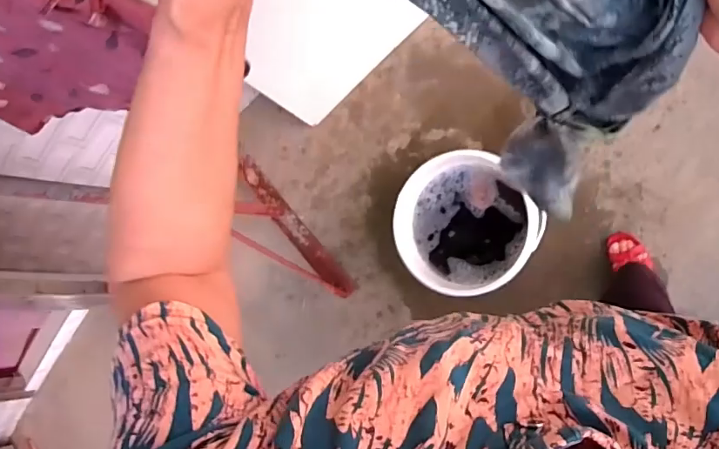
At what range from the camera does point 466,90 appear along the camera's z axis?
137.0 centimetres

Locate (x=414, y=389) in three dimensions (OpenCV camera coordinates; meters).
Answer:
(0.027, 0.090, 0.284)

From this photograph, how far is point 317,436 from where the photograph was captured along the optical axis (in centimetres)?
25.2

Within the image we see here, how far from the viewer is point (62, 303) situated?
1.679 meters

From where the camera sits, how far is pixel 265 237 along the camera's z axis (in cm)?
147.6

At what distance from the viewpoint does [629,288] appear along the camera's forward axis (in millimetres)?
804

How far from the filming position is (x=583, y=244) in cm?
125.1

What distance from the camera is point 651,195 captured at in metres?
1.178

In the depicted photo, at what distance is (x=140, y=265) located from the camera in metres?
0.324

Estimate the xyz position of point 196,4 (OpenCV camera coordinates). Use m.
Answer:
(-0.077, -0.095, 0.219)

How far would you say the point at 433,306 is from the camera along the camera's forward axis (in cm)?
140.4

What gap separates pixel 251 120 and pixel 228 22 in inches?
57.51

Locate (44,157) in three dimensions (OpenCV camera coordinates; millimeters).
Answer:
(-835, -145, 1221)
